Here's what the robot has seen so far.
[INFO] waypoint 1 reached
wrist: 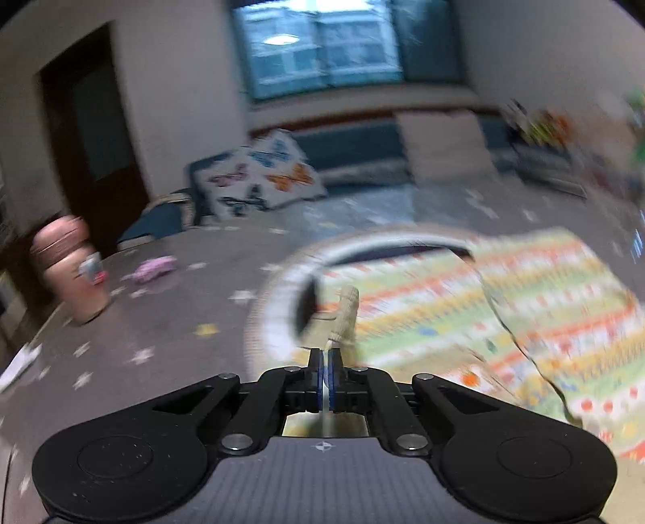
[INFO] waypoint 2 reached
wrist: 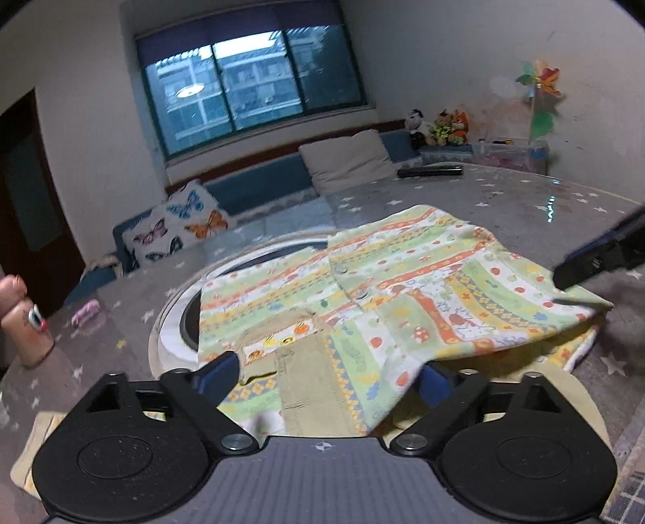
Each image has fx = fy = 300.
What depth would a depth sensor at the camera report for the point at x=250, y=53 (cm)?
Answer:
around 213.4 cm
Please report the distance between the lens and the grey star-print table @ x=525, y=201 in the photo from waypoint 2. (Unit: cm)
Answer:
around 38.2 cm
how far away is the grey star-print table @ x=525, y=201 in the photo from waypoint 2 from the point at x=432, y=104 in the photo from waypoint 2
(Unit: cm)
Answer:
around 205.1 cm
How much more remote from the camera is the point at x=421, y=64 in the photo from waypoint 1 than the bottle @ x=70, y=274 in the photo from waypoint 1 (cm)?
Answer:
around 182.7 cm
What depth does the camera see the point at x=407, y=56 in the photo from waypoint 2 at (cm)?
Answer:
around 184.8 cm
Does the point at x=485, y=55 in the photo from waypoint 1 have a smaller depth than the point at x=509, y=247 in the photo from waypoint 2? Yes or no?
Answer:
no
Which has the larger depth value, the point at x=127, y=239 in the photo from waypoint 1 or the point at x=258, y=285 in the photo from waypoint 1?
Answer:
the point at x=127, y=239 in the photo from waypoint 1
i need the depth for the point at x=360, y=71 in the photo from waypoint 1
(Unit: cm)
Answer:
around 216.1 cm
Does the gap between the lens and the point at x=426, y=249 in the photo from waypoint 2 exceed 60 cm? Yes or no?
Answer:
no
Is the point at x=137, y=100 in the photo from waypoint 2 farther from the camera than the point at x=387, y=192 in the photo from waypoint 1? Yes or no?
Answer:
yes
